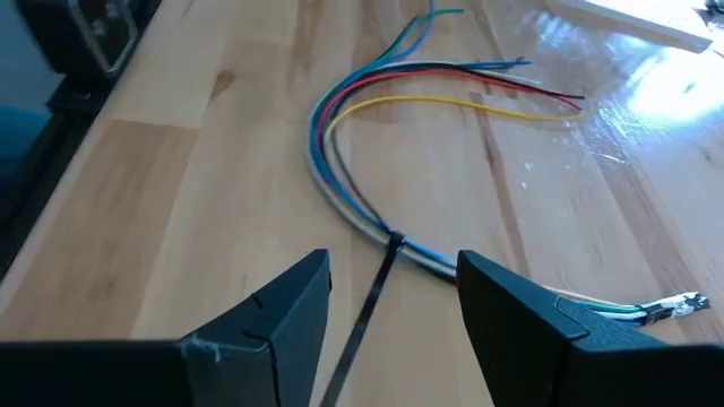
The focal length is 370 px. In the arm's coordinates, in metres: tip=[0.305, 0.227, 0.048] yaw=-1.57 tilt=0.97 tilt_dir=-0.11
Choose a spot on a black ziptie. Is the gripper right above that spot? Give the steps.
Black ziptie: at (368, 300)
Spot straight below the gripper: (364, 327)
Offset right in the image ≈ 0.002 m
Offset up in the image ≈ 0.012 m
Image right, in the arm's axes = (cos(yaw), sin(yaw)) = (cos(-1.57), sin(-1.57)) = (0.001, -1.000)
Image up, in the arm's axes = (-sin(yaw), cos(yaw)) = (1.000, 0.001)
Move = offset right × image right + offset up × image up = 0.002 × (0.001, -1.000) + 0.012 × (1.000, 0.001) = (0.012, -0.002) m
New position = tip + move = (0.305, 0.227) + (0.012, -0.002) = (0.317, 0.225) m
Length of the move = √(0.012² + (-0.002)²) = 0.012 m
Lined up (within 0.02 m)? 0.012 < 0.02, so yes
